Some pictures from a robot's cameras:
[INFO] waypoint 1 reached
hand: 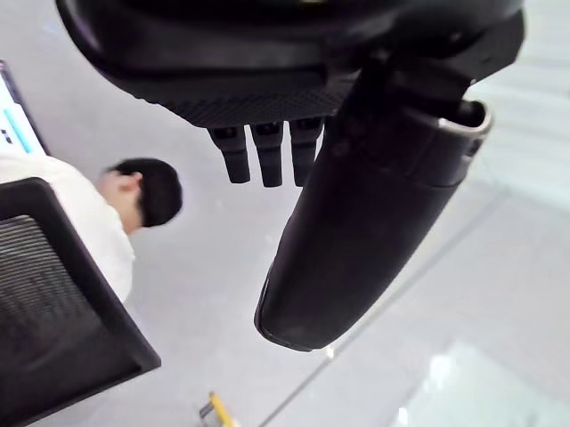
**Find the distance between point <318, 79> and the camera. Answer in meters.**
0.054

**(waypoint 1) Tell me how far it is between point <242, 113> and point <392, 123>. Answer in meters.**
0.044

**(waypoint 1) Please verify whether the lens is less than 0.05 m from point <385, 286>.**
No

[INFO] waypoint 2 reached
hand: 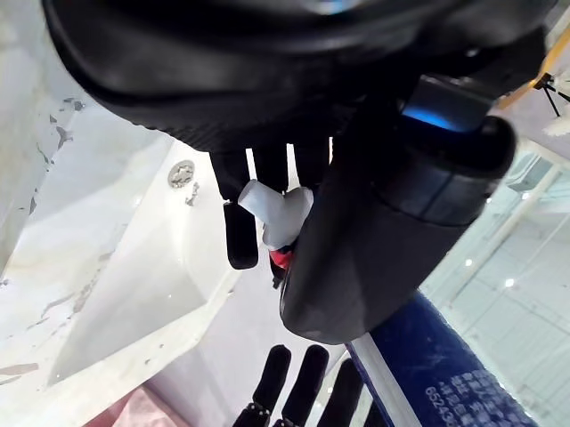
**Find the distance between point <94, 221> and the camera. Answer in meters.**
0.224

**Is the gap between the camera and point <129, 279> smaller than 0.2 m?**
No

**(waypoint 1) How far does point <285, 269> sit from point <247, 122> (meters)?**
0.045

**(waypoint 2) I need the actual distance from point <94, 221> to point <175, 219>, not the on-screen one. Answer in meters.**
0.325

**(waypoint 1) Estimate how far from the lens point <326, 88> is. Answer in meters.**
0.059

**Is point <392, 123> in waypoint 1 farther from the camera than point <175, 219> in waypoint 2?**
No

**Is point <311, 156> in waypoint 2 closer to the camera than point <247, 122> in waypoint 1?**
No

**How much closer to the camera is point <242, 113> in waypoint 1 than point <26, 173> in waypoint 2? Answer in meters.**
0.090

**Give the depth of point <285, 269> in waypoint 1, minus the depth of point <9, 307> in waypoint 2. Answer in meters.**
-0.131

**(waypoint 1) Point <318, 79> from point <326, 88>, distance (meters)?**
0.005

